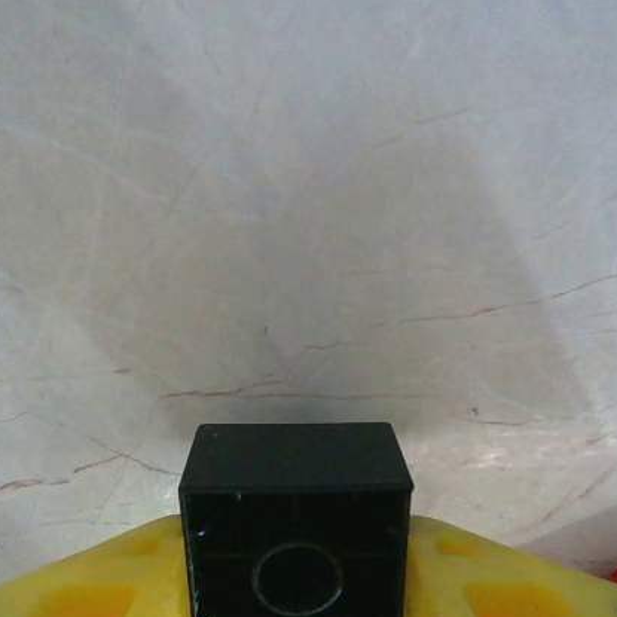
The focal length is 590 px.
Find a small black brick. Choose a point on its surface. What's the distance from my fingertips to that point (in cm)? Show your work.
Where the fingertips would meet: at (296, 551), depth: about 9.3 cm
Small black brick: at (296, 485), depth: about 7.8 cm
Ahead = object depth - fingertip depth = 7.8 - 9.3 = -1.5 cm
Right of the fingertips: about 0.0 cm
Down from the fingertips: about -1.4 cm
Total distance = sqrt(ahead^2 + right^2 + down^2) = sqrt((-1.5)^2 + 0.0^2 + (-1.4)^2) = 2.1 cm
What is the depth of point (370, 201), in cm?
9.9
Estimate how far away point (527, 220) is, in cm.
10.1
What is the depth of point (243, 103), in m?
0.094
